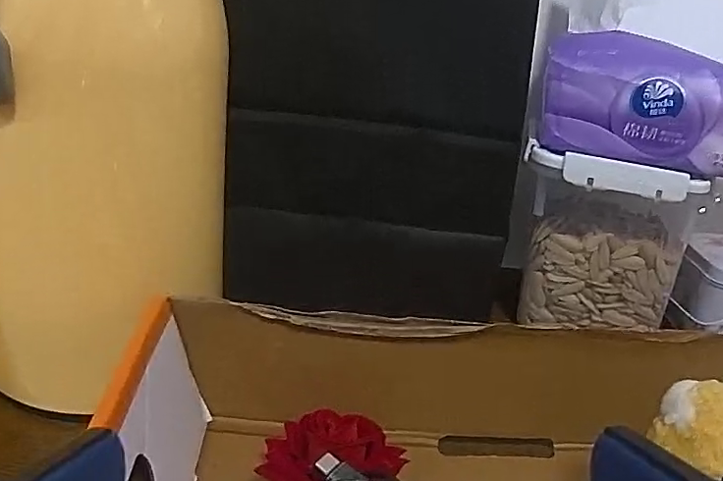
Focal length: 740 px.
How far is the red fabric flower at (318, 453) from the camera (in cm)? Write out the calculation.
Actual size ~ 5.6 cm
Endpoints: (253, 471), (386, 435)
Size in the image = sqrt((386 - 253)**2 + (471 - 435)**2) = 138 px
Distance from the camera = focal length * actual size / size in the image = 740 * 5.6 / 138 = 30.0 cm
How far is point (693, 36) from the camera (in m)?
0.428
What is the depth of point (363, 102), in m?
0.431
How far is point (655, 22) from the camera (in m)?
0.434
